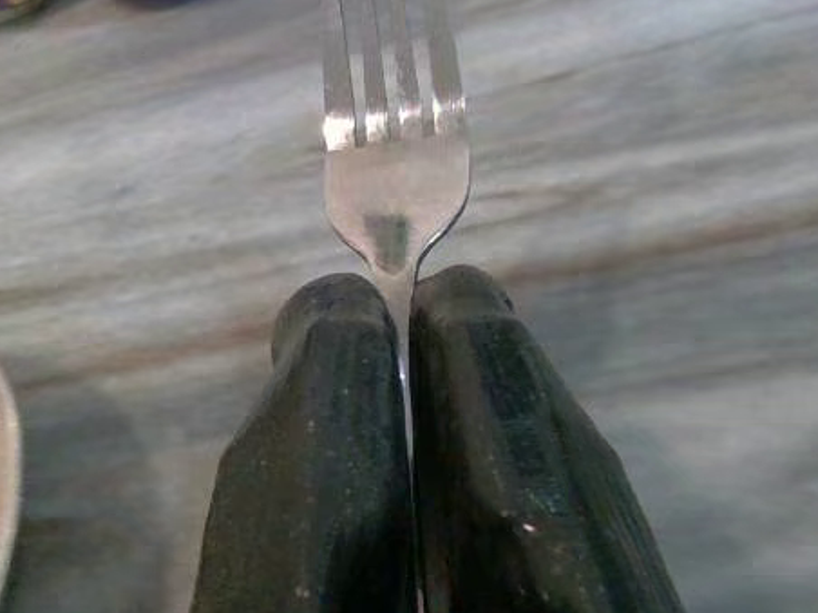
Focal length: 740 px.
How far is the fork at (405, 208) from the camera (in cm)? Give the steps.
True size: about 2.1 cm
Opposite edges: (329, 211), (462, 207)
Size in the image = sqrt((462 - 329)^2 + (211 - 207)^2) = 133 px
Depth = focal length * true size / size in the image = 740 * 2.1 / 133 = 11.7 cm
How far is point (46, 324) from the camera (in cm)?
19.0
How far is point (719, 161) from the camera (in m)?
0.179
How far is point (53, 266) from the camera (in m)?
0.209
